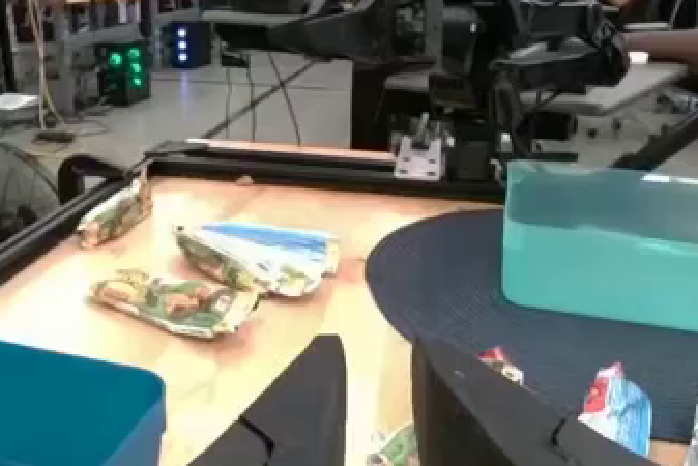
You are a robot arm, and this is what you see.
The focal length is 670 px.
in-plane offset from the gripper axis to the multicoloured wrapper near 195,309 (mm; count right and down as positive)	-91, 151
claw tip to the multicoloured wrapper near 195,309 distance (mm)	369
